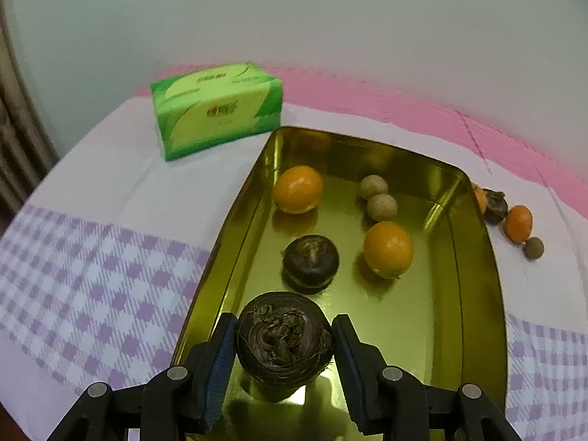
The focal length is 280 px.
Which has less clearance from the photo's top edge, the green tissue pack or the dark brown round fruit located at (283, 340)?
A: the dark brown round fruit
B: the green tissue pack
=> B
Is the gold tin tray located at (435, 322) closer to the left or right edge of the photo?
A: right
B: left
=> A
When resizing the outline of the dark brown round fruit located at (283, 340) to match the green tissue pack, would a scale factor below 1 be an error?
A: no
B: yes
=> B
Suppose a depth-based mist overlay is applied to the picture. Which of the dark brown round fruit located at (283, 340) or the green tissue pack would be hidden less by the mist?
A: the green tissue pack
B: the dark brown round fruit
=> B
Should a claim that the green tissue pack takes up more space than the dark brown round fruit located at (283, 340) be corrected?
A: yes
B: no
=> B
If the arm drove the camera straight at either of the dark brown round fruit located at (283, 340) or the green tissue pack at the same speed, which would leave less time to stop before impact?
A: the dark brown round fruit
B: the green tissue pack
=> A
